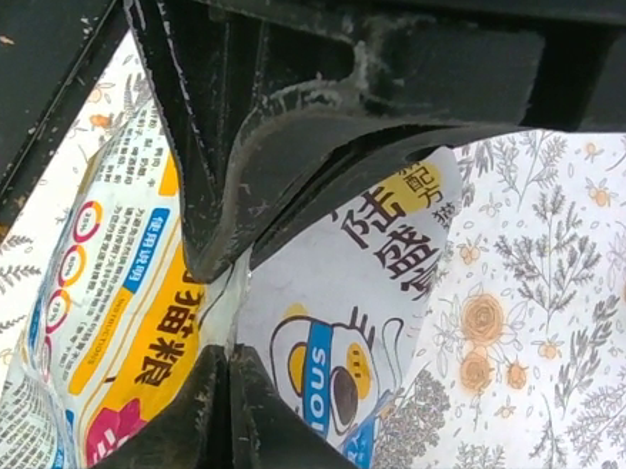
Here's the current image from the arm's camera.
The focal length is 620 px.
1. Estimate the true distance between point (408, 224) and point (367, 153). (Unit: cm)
roughly 13.8 centimetres
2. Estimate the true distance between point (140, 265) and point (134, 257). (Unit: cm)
roughly 0.4 centimetres
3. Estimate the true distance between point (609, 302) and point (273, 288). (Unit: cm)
roughly 42.8 centimetres
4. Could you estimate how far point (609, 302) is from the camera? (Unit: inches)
roughly 21.6 inches
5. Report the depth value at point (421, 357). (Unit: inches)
roughly 18.6 inches
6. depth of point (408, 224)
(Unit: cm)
roughly 24.6 centimetres
